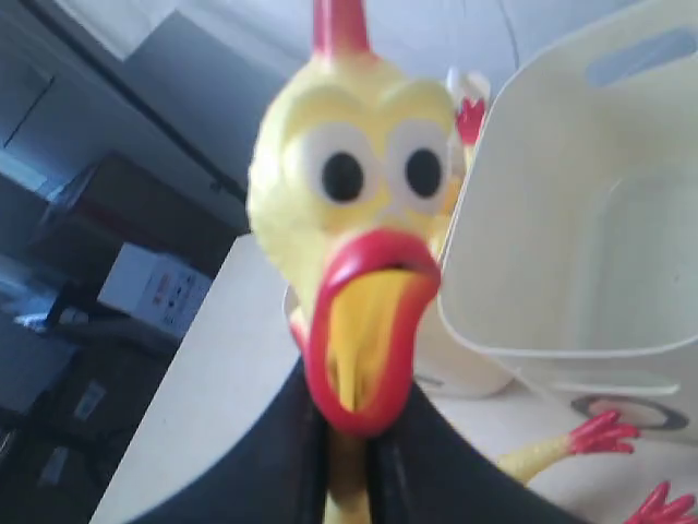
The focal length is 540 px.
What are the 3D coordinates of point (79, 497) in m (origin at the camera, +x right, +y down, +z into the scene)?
(-0.842, 0.809, 1.702)

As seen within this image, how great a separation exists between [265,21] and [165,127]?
1.094ft

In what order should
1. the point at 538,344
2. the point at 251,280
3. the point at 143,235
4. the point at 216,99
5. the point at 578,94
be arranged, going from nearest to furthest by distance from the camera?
the point at 538,344 → the point at 578,94 → the point at 251,280 → the point at 216,99 → the point at 143,235

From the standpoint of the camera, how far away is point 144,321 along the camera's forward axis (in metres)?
1.601

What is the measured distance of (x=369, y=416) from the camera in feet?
0.270

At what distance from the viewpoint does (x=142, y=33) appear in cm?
96.5

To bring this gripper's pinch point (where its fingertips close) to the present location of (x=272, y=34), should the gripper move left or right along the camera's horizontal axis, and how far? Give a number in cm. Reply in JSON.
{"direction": "left", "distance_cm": 11.3}

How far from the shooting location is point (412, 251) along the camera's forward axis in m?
0.076

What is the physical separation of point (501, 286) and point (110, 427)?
1732 mm

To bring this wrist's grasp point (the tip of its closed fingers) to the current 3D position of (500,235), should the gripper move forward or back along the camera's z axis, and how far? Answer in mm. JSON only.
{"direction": "forward", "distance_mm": 270}

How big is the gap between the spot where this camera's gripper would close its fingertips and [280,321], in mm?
663

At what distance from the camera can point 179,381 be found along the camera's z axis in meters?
0.904

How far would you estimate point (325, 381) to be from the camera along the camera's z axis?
0.268 feet

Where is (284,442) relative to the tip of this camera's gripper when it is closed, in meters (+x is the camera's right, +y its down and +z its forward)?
(-0.009, -0.003, -0.043)

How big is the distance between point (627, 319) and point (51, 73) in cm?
162.0

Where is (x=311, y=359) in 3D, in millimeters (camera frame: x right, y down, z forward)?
(-6, 19, 83)

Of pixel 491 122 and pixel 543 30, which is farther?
pixel 543 30

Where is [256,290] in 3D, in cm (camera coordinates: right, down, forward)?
(-14.9, 8.5, 88.5)

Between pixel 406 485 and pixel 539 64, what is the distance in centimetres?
41.5

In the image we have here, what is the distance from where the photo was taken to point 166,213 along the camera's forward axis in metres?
1.799

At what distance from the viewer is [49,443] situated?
170.3 centimetres

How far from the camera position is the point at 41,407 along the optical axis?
1731mm

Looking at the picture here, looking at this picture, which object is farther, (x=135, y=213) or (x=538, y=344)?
(x=135, y=213)

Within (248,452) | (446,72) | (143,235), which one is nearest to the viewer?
(248,452)

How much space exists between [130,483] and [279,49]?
711mm

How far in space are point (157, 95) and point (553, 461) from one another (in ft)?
3.795

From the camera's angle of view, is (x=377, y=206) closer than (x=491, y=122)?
Yes
